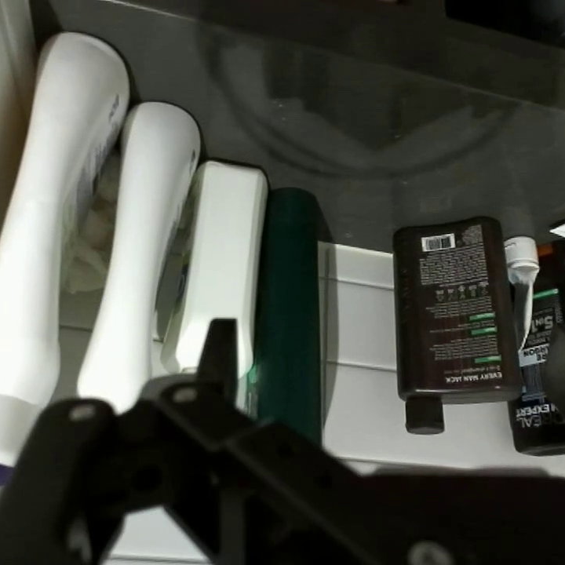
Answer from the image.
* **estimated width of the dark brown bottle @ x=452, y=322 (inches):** 3
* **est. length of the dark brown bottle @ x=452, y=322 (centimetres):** 14
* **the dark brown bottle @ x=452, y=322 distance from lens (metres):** 0.42
